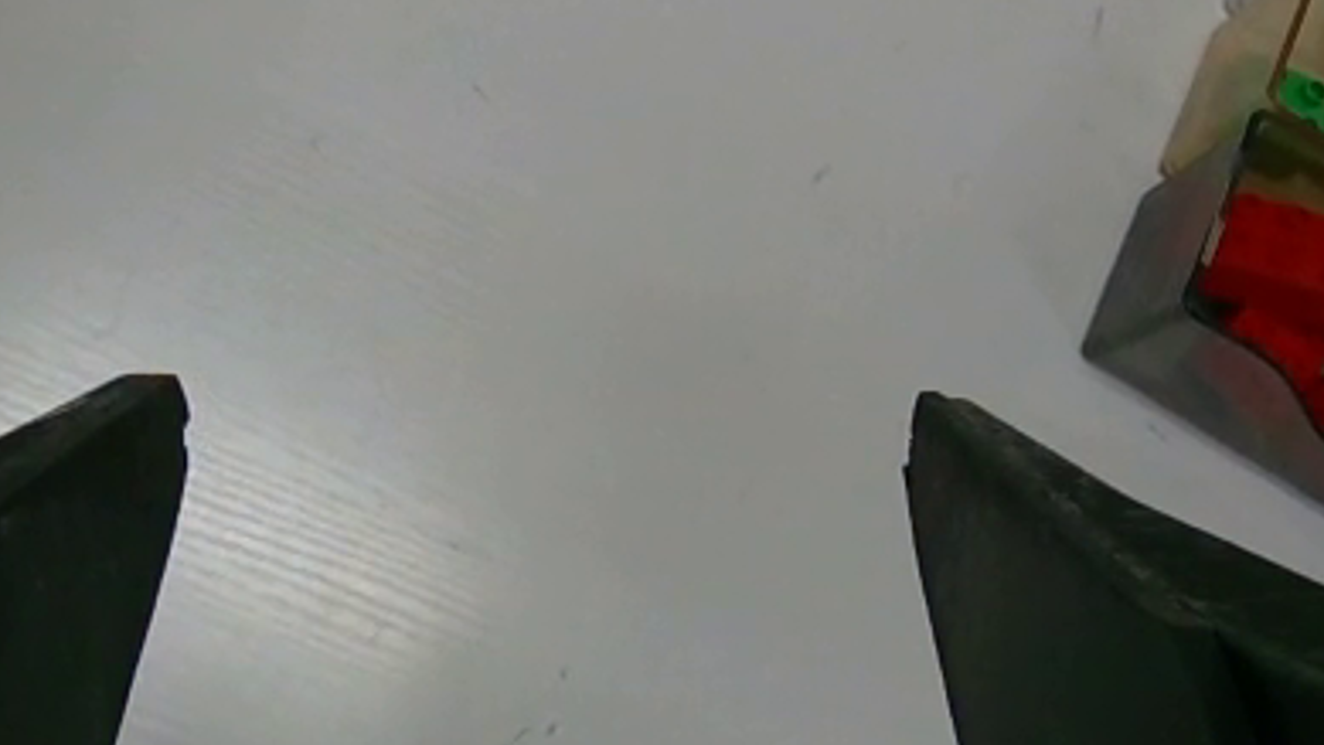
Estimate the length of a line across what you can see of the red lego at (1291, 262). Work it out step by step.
Actual size ≈ 3.6 cm
Opposite edges: (1271, 315), (1310, 213)
Apparent size = √((1310 - 1271)² + (315 - 213)²) = 109 px
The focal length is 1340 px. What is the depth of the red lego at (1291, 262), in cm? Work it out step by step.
Depth = focal length · actual size / apparent size = 1340 · 3.6 / 109 = 44.3 cm
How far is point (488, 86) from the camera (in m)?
0.434
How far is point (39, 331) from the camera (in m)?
0.383
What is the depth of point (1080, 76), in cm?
48.6
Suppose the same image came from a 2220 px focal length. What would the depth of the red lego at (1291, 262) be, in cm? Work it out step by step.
Depth = focal length · actual size / apparent size = 2220 · 3.6 / 109 = 73.3 cm
